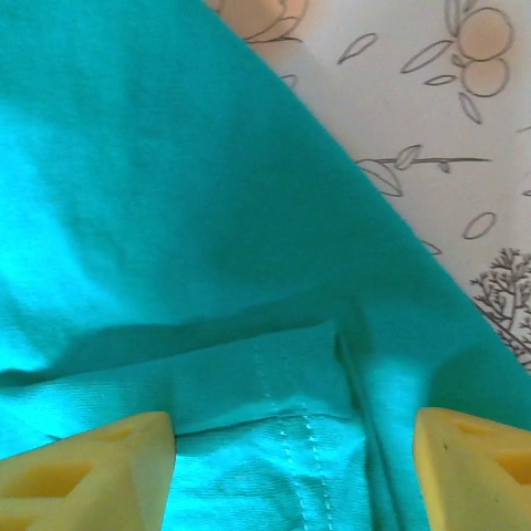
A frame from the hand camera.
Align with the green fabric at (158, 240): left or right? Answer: Left
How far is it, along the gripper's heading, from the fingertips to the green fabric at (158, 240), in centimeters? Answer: 2.1 centimeters
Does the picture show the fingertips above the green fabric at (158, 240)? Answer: No
